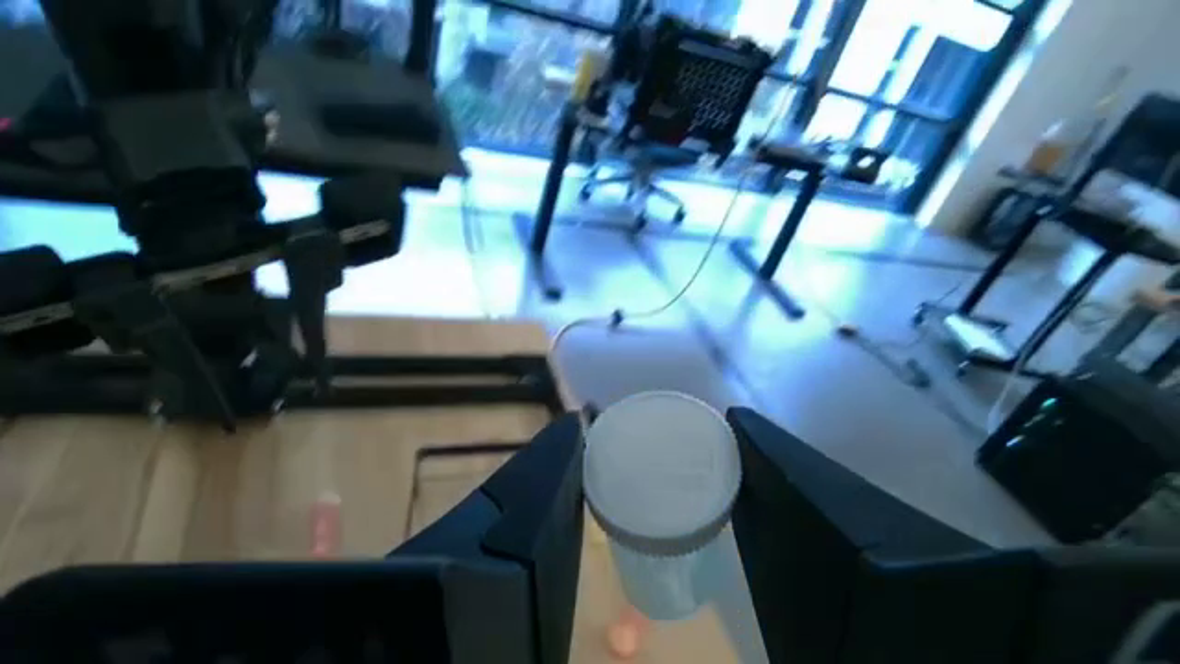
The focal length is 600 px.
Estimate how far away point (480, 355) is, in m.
0.820
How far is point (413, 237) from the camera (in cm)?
270.5
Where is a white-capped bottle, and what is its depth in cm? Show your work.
Position in the image: (662, 498)
Endpoints: (589, 506), (732, 506)
Size in pixels = 732 − 589 = 143 px
Actual size ≈ 2.2 cm
Distance = focal length × actual size ÷ size in pixels = 600 × 2.2 ÷ 143 = 9.2 cm
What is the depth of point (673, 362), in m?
2.510
